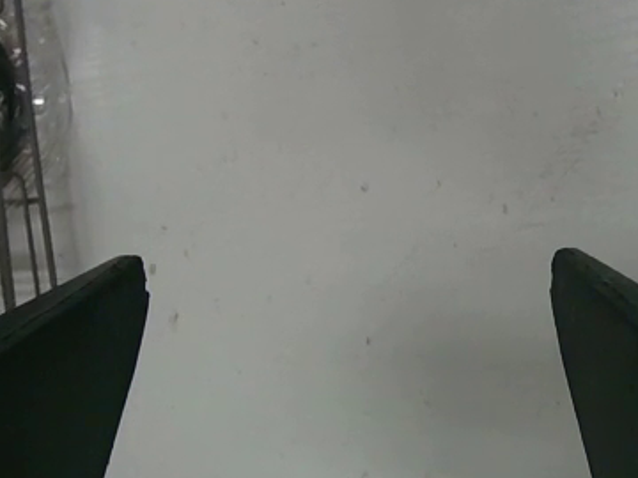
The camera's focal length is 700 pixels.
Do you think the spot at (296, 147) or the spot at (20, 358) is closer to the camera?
the spot at (20, 358)
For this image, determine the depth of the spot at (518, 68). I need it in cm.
24.3 centimeters
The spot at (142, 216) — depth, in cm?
35.5 centimeters
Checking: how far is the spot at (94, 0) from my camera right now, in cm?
35.4 centimeters
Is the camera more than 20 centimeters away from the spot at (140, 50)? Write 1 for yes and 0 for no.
1
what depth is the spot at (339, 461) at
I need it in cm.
31.1 centimeters
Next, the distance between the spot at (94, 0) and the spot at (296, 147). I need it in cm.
14.3 centimeters
